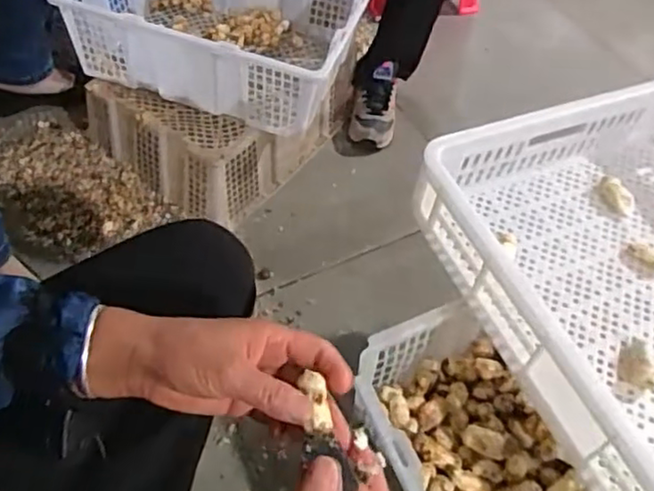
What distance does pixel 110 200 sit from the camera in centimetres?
115.6

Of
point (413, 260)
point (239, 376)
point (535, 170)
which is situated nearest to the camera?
point (239, 376)

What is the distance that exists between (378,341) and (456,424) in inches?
5.45

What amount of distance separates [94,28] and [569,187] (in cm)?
76.7

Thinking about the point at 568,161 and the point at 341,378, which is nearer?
the point at 341,378

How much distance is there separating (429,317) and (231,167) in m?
0.508

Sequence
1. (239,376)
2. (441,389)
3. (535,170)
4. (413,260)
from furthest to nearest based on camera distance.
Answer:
(413,260) > (535,170) > (441,389) > (239,376)

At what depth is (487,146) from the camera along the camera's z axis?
759 mm

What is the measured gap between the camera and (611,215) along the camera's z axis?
81.6cm

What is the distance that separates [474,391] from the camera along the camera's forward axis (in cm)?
74.8

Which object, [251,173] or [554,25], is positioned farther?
[554,25]

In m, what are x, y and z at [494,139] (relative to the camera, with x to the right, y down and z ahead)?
(0.194, -0.124, 0.755)

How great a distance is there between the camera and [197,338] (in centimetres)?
41.6

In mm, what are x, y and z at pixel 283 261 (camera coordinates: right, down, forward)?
(-78, 28, 1163)

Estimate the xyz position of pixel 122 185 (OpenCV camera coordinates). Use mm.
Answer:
(-379, -111, 1175)

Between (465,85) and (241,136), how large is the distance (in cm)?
75.7

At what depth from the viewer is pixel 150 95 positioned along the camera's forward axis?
1.121 m

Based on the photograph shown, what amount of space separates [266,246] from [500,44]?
88.3cm

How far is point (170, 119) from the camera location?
109.7 centimetres

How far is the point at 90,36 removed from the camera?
1043mm

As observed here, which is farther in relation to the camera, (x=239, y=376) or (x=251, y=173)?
(x=251, y=173)

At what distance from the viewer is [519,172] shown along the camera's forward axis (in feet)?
2.731

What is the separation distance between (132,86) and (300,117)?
0.323m
